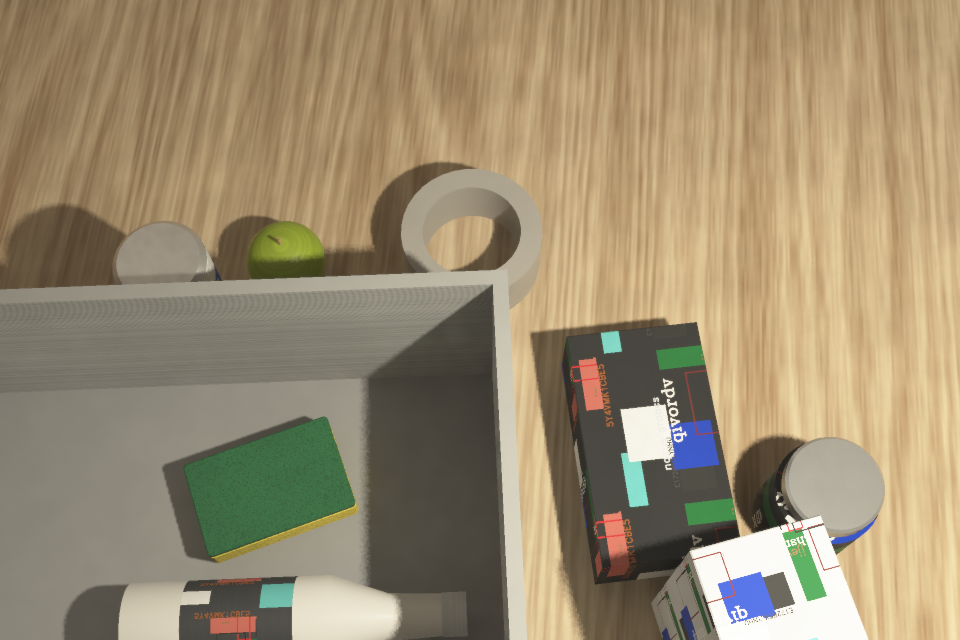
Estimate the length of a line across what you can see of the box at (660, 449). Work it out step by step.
Real span ≈ 10.3 cm
Edges: (576, 462), (720, 440)
Apparent span = √((720 - 576)² + (462 - 440)²) = 146 px
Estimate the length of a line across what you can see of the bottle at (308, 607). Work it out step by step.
Real span ≈ 23.1 cm
Edges: (121, 607), (466, 607)
Apparent span = 466 - 121 = 345 px
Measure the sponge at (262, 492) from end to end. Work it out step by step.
Real span ≈ 11.0 cm
Edges: (196, 515), (343, 464)
Apparent span = √((343 - 196)² + (515 - 464)²) = 156 px
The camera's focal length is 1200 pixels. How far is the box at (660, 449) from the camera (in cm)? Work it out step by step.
Depth = focal length · real span / apparent span = 1200 · 10.3 / 146 = 84.7 cm
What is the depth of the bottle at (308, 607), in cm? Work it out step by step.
Depth = focal length · real span / apparent span = 1200 · 23.1 / 345 = 80.3 cm
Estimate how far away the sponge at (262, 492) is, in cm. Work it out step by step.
Depth = focal length · real span / apparent span = 1200 · 11.0 / 156 = 84.6 cm
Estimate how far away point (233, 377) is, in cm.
91.2
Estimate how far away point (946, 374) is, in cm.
92.6
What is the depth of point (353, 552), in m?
0.87
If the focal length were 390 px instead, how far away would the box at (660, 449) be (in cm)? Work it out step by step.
Depth = focal length · real span / apparent span = 390 · 10.3 / 146 = 27.5 cm
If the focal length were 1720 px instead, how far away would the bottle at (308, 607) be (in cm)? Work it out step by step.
Depth = focal length · real span / apparent span = 1720 · 23.1 / 345 = 115.2 cm
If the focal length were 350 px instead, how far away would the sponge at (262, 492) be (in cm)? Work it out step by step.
Depth = focal length · real span / apparent span = 350 · 11.0 / 156 = 24.7 cm
